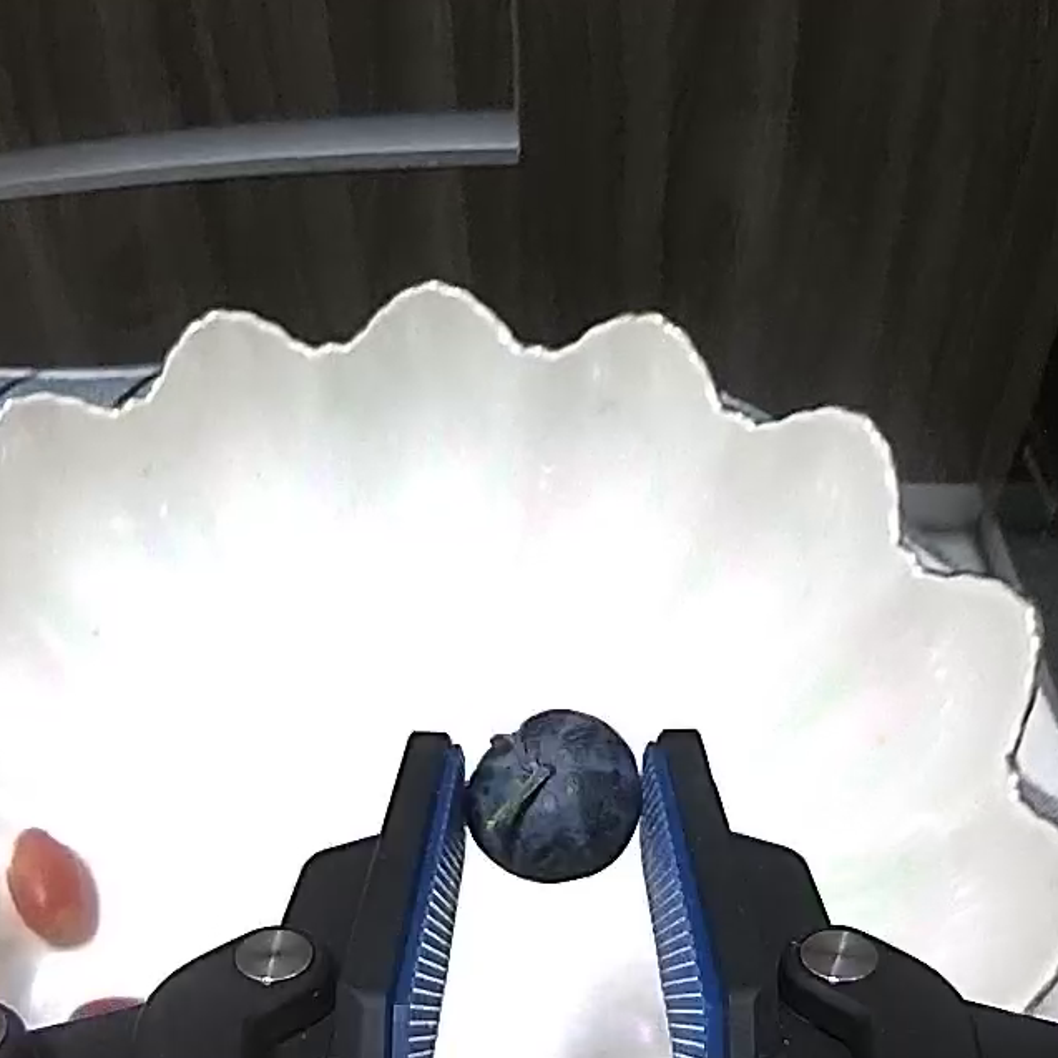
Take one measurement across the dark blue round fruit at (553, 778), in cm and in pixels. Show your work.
Real span ≈ 2.1 cm
Edges: (553, 710), (553, 884)
Apparent span = 884 − 710 = 174 px
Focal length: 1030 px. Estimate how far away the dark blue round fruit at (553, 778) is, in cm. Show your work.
Depth = focal length × real span ÷ apparent span = 1030 × 2.1 ÷ 174 = 12.4 cm
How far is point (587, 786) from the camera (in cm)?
11.5
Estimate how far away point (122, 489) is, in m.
0.271
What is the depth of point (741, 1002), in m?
0.074
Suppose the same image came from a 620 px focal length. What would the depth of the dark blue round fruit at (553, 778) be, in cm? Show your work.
Depth = focal length × real span ÷ apparent span = 620 × 2.1 ÷ 174 = 7.5 cm
